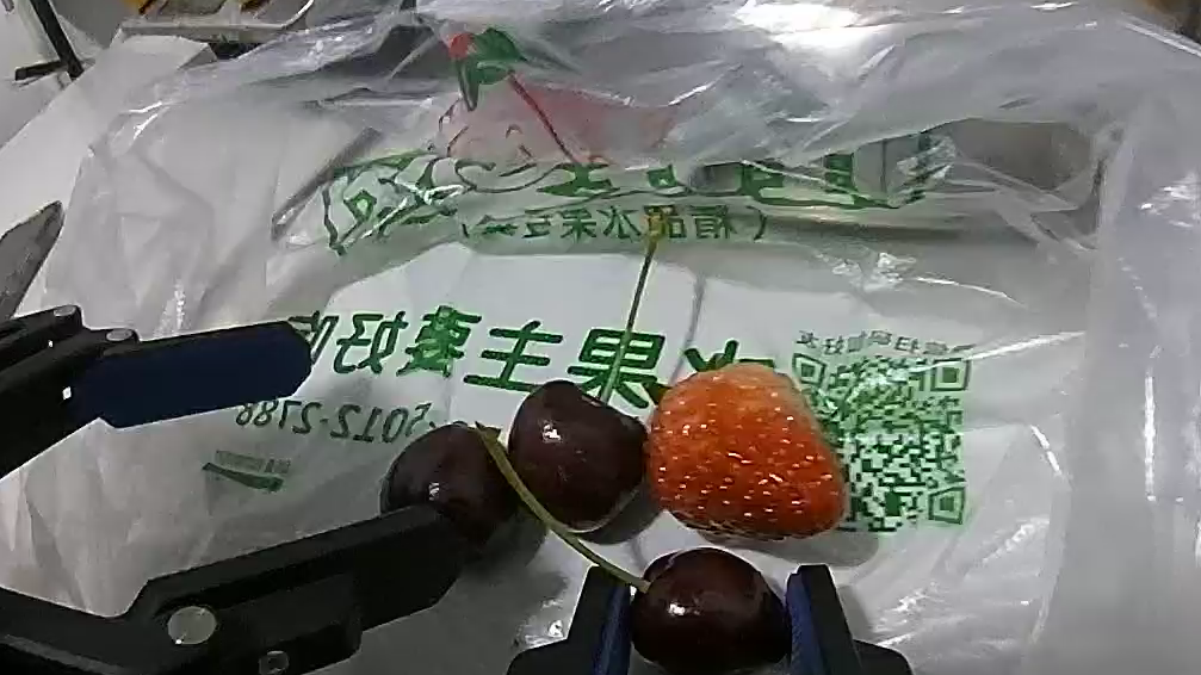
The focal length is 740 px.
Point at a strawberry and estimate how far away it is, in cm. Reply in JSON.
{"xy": [746, 460], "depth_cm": 12.0}
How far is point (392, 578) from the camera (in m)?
0.106
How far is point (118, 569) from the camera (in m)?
0.153
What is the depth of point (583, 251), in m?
0.198
